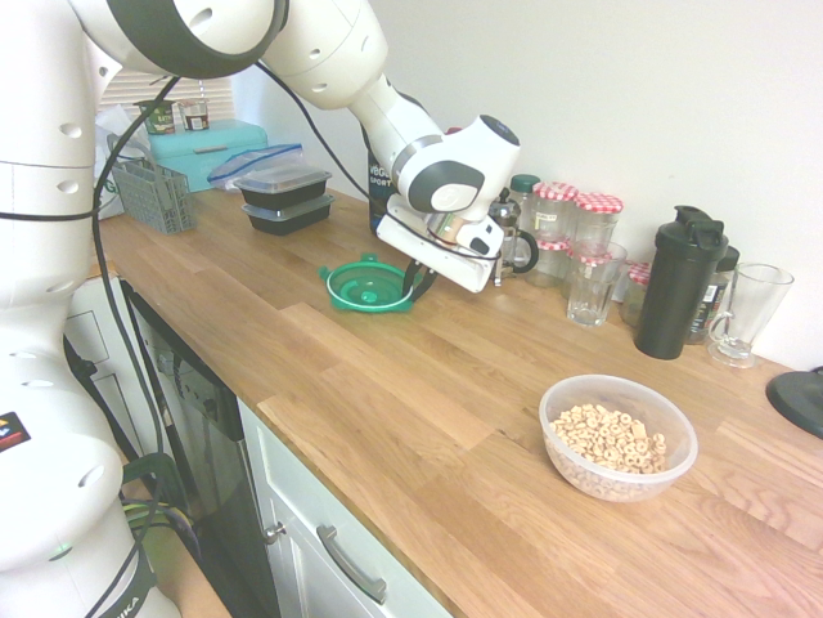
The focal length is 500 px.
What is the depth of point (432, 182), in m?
0.625
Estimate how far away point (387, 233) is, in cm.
82.0
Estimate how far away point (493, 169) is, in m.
0.673
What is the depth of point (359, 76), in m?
0.455
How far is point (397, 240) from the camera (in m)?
0.819
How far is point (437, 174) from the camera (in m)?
0.621
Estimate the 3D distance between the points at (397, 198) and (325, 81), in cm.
35.2
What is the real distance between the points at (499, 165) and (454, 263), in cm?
18.3
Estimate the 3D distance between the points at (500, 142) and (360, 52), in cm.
26.6
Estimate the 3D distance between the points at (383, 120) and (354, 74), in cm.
22.0
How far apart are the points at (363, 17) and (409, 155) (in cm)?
21.8
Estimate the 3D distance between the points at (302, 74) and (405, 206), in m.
0.357
